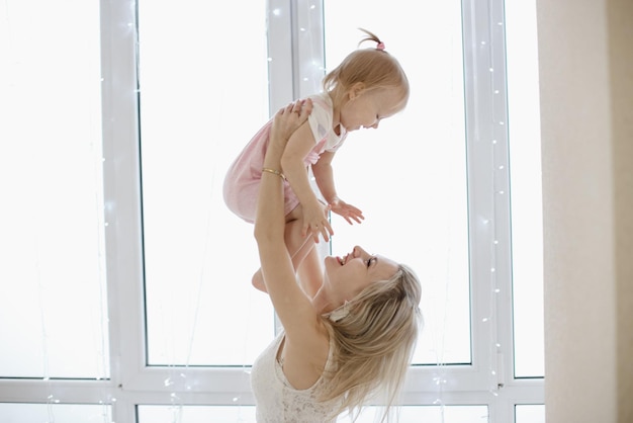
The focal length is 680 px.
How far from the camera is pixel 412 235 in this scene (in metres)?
2.58

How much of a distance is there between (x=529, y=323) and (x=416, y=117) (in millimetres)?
909

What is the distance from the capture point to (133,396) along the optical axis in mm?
2766

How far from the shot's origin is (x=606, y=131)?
156 centimetres

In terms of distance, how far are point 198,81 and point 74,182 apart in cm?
66

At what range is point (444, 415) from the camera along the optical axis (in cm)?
265

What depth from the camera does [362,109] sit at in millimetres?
1619

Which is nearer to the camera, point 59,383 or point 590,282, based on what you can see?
point 590,282

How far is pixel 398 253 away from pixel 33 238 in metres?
1.46

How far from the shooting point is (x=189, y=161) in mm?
2691

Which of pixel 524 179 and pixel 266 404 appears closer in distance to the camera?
pixel 266 404

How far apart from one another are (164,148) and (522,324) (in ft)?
5.13

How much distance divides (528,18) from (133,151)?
1612 mm

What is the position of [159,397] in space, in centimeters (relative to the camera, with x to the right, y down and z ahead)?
(-63, 75, 276)

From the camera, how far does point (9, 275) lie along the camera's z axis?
2.80 meters

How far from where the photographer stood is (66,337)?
2.79 m

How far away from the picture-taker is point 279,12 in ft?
8.52

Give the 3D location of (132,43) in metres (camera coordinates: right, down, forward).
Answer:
(-0.71, -0.66, 2.67)

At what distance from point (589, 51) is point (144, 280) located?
1.87 m

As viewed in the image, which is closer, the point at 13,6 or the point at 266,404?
the point at 266,404

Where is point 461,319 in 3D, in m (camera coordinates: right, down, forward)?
(0.56, 0.42, 2.64)
